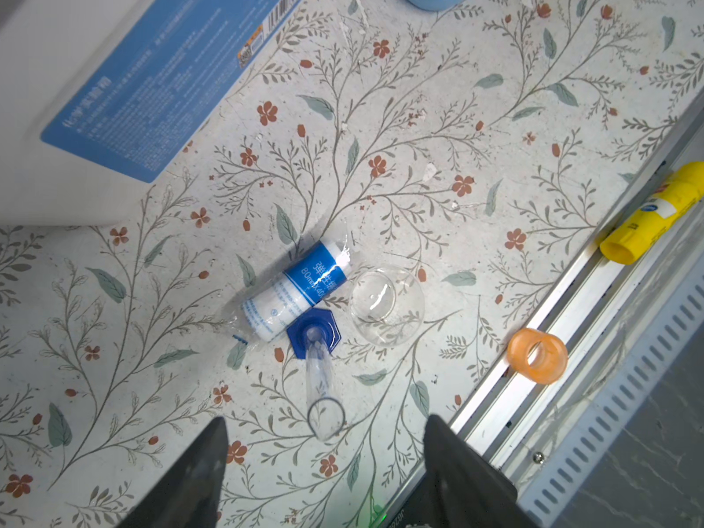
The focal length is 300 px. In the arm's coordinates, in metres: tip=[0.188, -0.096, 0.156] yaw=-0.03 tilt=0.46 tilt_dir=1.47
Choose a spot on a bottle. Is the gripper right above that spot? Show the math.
Bottle: pixel (619, 248)
Going straight down, the gripper lands at: (315, 333)
Gap right in the picture ~ 0.255 m
Gap up in the picture ~ 0.062 m
Picture right, in the arm's axes = (cos(yaw), sin(yaw)) = (cos(-0.03), sin(-0.03)) = (1.000, -0.030)
Picture up, in the arm's axes = (-sin(yaw), cos(yaw)) = (0.030, 1.000)
Move = gap right * picture right + gap up * picture up = 0.255 * (1.000, -0.030) + 0.062 * (0.030, 1.000) = (0.257, 0.054) m
Target = tip + move = (0.188, -0.096) + (0.257, 0.054) = (0.445, -0.042) m
Length of the move = sqrt(0.257**2 + 0.054**2) = 0.263 m
Lined up (within 0.02 m)? 0.263 >= 0.02, so no
